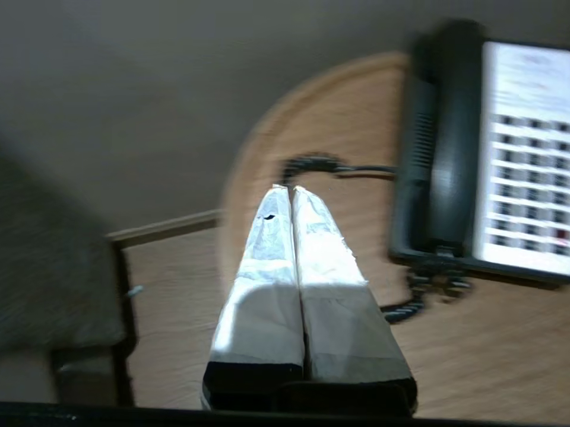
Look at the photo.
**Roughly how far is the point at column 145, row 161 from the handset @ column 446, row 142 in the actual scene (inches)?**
19.6in

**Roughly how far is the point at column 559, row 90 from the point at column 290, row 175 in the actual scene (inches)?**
9.5in

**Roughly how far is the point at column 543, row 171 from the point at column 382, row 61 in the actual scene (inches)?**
7.4in

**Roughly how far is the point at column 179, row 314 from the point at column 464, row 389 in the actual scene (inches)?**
28.9in

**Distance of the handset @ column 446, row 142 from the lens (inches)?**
12.3in

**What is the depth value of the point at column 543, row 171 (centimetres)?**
33.0cm

